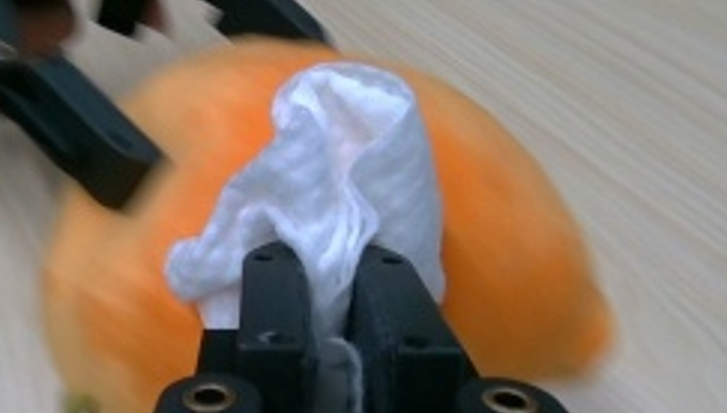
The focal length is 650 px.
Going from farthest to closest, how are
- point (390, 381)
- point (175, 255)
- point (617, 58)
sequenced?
point (617, 58)
point (175, 255)
point (390, 381)

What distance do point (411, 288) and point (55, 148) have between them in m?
0.10

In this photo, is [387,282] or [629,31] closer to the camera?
[387,282]

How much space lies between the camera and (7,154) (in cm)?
27.6

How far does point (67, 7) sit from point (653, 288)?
22.1 centimetres

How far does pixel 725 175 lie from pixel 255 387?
0.26m

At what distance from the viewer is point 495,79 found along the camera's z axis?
12.57 inches

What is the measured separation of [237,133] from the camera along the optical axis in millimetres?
132

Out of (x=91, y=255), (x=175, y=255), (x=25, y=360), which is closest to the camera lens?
(x=175, y=255)

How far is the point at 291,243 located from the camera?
3.84 inches

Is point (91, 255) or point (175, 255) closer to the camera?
point (175, 255)

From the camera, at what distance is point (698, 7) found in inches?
14.26

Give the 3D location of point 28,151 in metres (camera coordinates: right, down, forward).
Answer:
(-0.152, -0.026, 0.278)

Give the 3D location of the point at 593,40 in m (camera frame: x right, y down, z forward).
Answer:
(0.109, -0.080, 0.341)

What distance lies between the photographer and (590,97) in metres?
0.31

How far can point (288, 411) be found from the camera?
72 mm

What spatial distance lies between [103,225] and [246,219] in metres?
0.05

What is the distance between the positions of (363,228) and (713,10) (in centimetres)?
32.5

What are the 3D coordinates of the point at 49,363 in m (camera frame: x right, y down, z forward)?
(-0.106, 0.053, 0.204)

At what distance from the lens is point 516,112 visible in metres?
0.30

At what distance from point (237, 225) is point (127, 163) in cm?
3.9

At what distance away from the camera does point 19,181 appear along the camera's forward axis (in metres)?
0.26
